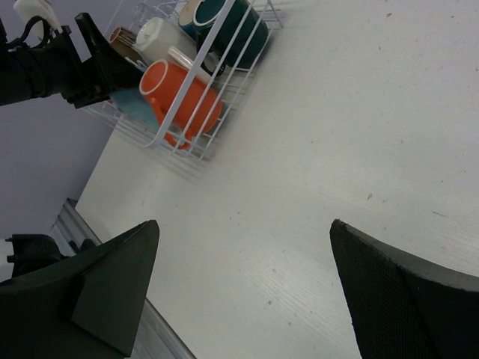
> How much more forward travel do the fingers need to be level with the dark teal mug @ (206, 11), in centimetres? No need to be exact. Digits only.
37
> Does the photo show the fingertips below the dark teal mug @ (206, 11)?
yes
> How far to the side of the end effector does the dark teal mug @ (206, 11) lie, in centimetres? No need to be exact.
left by 5
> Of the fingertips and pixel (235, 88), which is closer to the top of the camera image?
pixel (235, 88)
